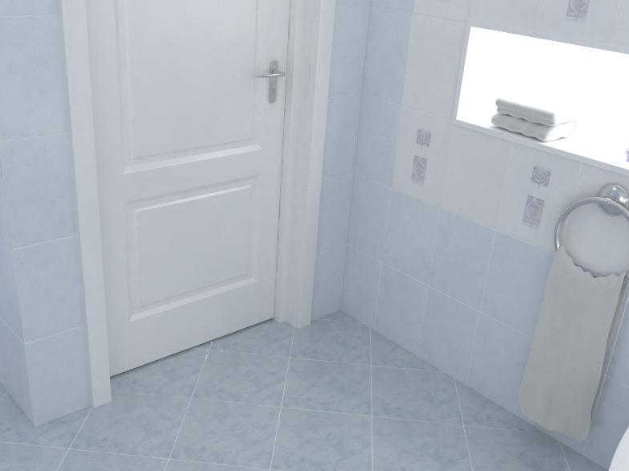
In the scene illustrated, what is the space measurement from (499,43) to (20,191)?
1.69 meters

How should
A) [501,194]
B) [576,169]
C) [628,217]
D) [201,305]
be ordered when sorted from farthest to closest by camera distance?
[201,305]
[501,194]
[576,169]
[628,217]

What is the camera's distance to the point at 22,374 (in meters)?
2.35

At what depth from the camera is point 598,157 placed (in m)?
2.23

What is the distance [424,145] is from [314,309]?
2.99ft

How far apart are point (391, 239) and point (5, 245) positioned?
148 centimetres

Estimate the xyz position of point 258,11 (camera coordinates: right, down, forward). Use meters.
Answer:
(-0.20, -0.80, 2.57)

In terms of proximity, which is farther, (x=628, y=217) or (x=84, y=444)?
(x=84, y=444)

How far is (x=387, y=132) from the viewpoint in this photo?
2.83 metres

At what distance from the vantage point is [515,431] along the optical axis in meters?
2.56

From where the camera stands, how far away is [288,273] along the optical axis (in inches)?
121

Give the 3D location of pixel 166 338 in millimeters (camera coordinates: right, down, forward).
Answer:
(-586, 408, 2791)

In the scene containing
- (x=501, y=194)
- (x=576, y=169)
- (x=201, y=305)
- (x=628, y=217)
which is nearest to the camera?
(x=628, y=217)

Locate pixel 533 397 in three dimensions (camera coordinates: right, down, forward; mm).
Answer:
(755, 558, 2449)

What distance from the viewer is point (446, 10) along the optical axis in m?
2.50

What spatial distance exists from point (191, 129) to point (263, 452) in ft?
3.78

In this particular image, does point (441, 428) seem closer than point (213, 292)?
Yes

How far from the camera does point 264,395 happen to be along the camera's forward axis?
2650 mm

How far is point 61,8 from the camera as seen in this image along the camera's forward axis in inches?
77.9

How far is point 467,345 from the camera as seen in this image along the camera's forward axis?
2.75 metres

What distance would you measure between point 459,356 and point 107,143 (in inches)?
60.6

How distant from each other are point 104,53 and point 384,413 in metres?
1.57

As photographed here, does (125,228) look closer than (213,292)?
Yes
